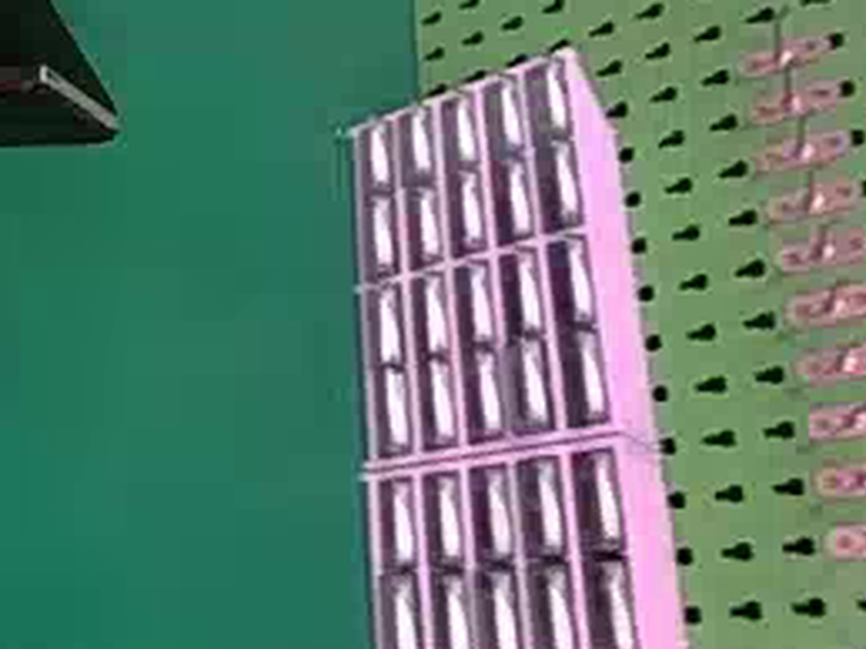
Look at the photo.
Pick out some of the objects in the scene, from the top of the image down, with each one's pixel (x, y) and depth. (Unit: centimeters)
1. silver metallic part: [570, 202]; 56.8 cm
2. silver metallic part: [590, 352]; 54.4 cm
3. silver metallic part: [533, 359]; 55.5 cm
4. silver metallic part: [396, 389]; 61.2 cm
5. silver metallic part: [443, 413]; 59.2 cm
6. silver metallic part: [546, 476]; 54.0 cm
7. silver metallic part: [446, 490]; 57.7 cm
8. silver metallic part: [496, 493]; 55.5 cm
9. silver metallic part: [399, 496]; 59.4 cm

